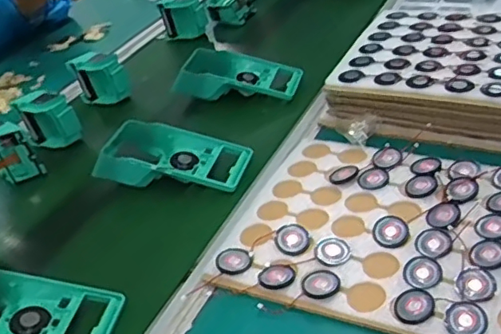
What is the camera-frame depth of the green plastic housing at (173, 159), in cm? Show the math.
Opposite edges: (102, 147), (243, 175)
Actual span across the view ≈ 18.1 cm
Span in the image = √((243 − 102)² + (175 − 147)²) = 144 px
Focal length ≈ 570 px
Distance from the camera = focal length × actual span ÷ span in the image = 570 × 18.1 ÷ 144 = 71.6 cm
